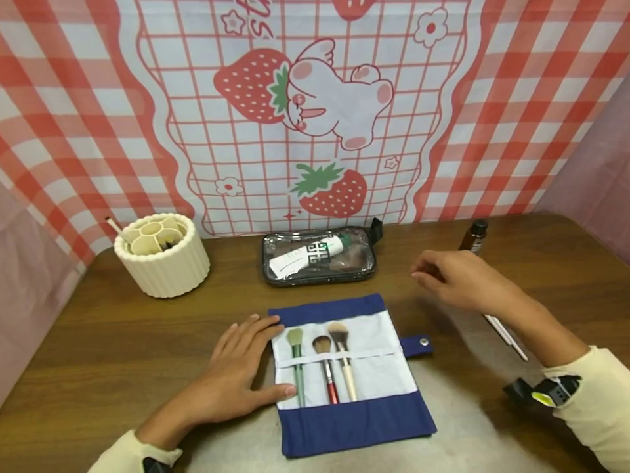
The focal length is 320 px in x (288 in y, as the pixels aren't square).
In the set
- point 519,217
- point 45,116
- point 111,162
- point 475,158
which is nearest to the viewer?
point 45,116

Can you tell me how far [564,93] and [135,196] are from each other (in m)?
0.748

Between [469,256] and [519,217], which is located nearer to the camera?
[469,256]

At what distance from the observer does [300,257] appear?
1.896 ft

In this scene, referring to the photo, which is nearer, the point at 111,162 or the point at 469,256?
the point at 469,256

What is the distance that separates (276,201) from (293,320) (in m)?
0.244

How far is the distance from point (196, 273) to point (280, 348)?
20.6cm

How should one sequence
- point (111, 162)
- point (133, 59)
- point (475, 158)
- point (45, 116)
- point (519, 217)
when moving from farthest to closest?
1. point (519, 217)
2. point (475, 158)
3. point (111, 162)
4. point (45, 116)
5. point (133, 59)

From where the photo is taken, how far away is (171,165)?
517mm

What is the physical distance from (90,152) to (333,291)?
459mm

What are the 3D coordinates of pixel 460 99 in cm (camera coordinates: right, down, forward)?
(22.7, -23.8, 50.0)

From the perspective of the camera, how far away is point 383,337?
1.551 feet

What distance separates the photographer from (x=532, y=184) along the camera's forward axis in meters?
0.656

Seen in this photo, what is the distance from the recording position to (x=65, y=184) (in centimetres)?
52.0

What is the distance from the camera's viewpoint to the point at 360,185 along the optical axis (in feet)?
1.928

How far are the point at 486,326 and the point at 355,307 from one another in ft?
0.657

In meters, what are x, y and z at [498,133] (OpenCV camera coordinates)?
(0.325, -0.202, 0.567)

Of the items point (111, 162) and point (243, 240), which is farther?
point (243, 240)

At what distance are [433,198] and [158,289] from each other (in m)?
0.564

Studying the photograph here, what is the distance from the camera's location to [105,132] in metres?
0.461

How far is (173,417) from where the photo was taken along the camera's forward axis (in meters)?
0.332

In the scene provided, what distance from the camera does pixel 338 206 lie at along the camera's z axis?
62.4cm

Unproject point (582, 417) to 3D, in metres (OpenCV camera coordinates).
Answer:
(0.262, 0.198, 0.315)
